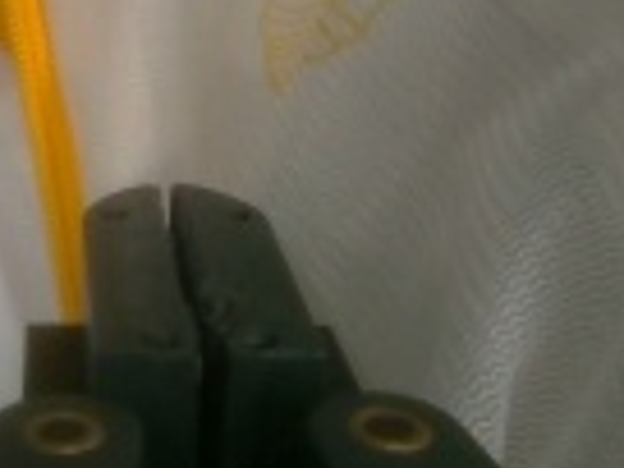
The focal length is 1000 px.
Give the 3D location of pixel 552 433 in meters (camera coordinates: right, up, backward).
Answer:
(0.026, -0.022, -0.121)

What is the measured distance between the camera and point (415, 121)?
12.6cm

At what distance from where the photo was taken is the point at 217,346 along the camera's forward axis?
78 mm

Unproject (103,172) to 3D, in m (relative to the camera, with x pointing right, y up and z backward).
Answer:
(-0.024, 0.007, -0.114)

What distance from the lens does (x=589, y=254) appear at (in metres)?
0.115

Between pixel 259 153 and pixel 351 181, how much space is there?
1.2 centimetres

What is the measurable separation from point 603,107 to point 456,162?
1.6cm

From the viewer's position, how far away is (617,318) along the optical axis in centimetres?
11.4

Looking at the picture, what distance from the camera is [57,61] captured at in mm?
113

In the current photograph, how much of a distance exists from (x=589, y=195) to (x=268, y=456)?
0.053m

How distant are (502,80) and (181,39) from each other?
0.124ft

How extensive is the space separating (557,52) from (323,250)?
0.035 m

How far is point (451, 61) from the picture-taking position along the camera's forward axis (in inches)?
4.99

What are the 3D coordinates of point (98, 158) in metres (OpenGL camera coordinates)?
(-0.025, 0.009, -0.115)

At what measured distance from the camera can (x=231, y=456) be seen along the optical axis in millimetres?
77

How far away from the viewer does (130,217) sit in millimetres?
96

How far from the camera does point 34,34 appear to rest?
0.352ft
